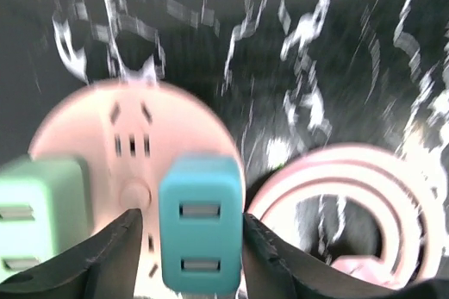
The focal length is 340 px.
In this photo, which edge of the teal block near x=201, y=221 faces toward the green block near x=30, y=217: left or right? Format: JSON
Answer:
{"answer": "left"}
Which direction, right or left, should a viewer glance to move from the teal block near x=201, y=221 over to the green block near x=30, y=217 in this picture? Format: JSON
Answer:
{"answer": "left"}
